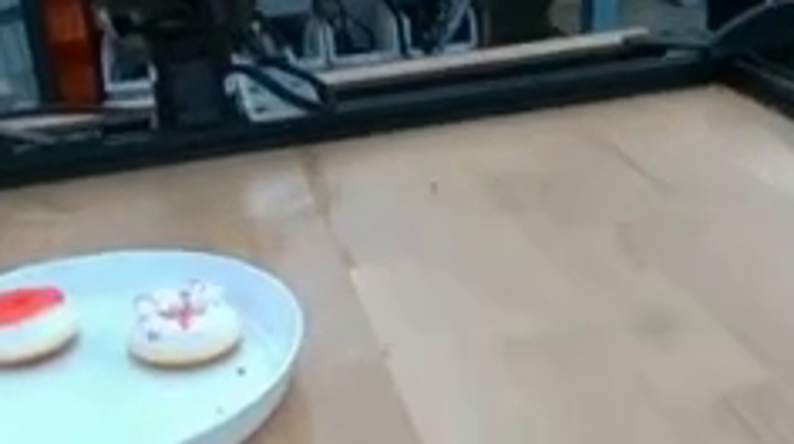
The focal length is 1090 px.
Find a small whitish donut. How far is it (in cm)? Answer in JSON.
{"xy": [190, 331], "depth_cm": 46.3}
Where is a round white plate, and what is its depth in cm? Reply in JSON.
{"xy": [45, 438], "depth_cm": 42.8}
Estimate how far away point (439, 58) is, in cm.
84.0
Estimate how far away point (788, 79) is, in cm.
69.7
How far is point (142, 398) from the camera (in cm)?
44.9
